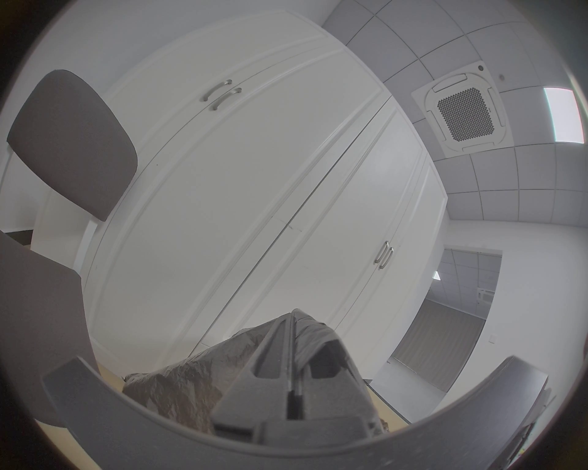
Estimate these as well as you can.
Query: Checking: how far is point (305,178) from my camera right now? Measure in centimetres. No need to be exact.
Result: 45 centimetres
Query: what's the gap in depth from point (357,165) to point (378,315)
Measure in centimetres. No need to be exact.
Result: 12 centimetres
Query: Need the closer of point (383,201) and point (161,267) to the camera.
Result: point (161,267)
